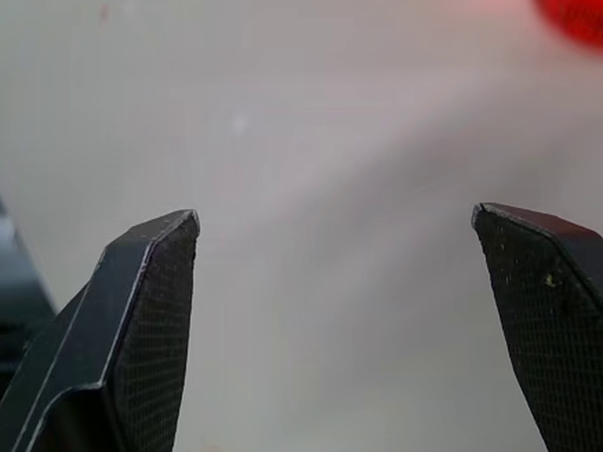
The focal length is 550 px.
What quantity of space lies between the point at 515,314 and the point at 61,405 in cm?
6.7

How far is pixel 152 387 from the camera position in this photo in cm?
7.0

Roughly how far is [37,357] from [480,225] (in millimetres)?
77

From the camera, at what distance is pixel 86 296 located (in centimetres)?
6.8

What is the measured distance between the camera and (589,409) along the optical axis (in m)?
0.068

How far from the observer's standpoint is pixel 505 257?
0.092m

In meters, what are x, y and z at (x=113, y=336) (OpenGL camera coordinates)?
(-0.022, -0.013, -0.062)

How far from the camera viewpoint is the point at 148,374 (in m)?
0.069

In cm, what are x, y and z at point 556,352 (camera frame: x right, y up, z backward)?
(3.5, -1.7, -7.5)

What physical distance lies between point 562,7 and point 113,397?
0.617 feet

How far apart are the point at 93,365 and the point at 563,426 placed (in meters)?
0.061

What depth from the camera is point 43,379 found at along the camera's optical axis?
0.059 m

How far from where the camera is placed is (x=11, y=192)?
21.4 centimetres

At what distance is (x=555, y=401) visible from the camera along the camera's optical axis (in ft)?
0.250

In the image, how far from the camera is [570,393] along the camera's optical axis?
7.2 cm

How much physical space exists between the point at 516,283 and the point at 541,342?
11mm

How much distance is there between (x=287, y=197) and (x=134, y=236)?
0.093 meters

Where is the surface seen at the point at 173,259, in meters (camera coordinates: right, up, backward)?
(-0.020, -0.005, -0.083)
